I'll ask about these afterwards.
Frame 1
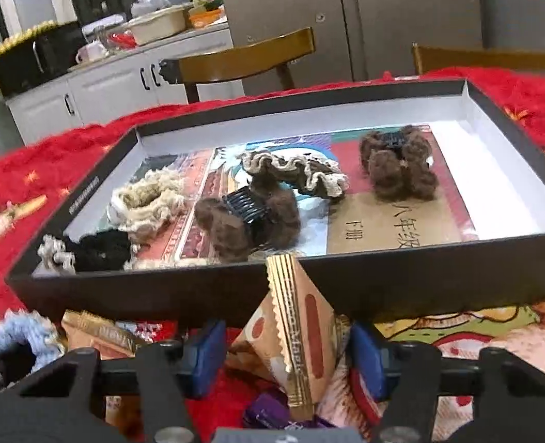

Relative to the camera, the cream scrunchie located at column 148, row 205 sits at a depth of 27 centimeters.
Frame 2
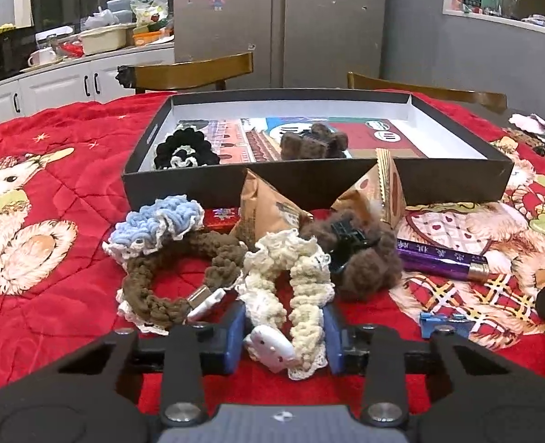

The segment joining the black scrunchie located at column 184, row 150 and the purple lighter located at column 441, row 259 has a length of 21 centimeters.
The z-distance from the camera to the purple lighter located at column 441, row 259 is 20 centimeters.
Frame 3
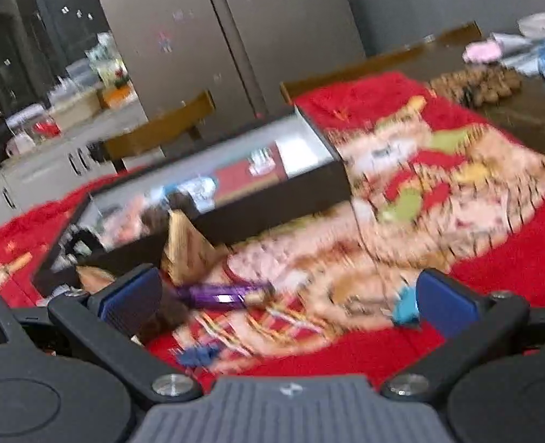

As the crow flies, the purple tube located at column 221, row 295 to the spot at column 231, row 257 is 6 centimeters.
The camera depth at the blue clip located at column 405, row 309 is 21 centimeters.
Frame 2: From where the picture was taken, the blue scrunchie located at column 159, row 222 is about 19 centimeters away.
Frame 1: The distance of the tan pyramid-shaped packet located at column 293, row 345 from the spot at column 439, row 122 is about 27 centimeters.
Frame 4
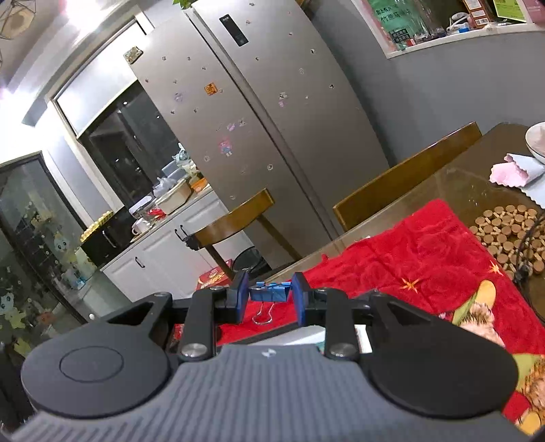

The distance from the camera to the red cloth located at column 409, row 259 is 34 centimeters.
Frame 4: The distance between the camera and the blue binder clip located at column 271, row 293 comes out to 12 centimeters.
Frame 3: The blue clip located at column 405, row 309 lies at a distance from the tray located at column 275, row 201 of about 16 centimeters.
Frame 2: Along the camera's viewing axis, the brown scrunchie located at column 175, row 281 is 19 centimeters out.
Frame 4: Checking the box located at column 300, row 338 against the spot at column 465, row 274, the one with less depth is the spot at column 465, row 274.
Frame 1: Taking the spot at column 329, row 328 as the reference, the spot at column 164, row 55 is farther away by 151 centimeters.
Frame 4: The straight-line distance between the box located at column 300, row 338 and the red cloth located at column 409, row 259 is 20 centimeters.
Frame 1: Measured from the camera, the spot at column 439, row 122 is 31 centimeters away.
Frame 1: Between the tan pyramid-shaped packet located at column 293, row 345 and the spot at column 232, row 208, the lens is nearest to the tan pyramid-shaped packet located at column 293, row 345.
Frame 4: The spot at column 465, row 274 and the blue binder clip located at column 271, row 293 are 29 centimeters apart.
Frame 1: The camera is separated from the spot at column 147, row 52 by 164 centimeters.
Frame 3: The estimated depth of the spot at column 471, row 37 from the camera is 78 centimeters.
